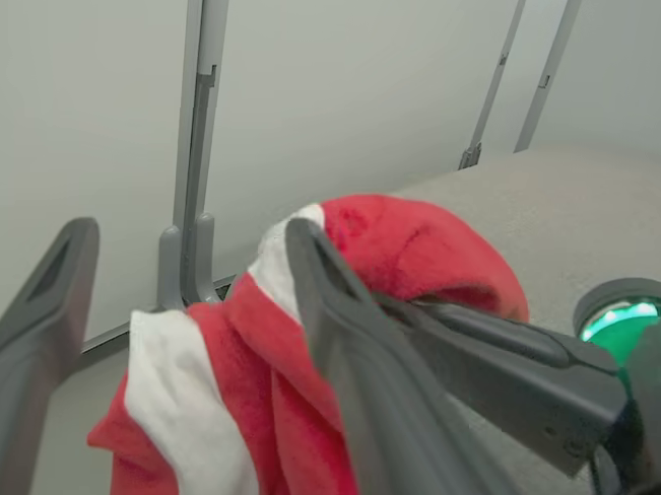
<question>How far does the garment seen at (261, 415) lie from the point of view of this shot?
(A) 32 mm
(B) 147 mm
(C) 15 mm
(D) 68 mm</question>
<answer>B</answer>
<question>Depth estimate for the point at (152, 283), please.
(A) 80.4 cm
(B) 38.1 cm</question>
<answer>A</answer>
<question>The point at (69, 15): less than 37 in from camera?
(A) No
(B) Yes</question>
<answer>B</answer>
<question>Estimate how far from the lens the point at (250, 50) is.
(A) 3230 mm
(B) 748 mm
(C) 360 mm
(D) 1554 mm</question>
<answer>B</answer>
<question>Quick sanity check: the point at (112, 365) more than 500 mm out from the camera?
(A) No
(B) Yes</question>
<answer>B</answer>
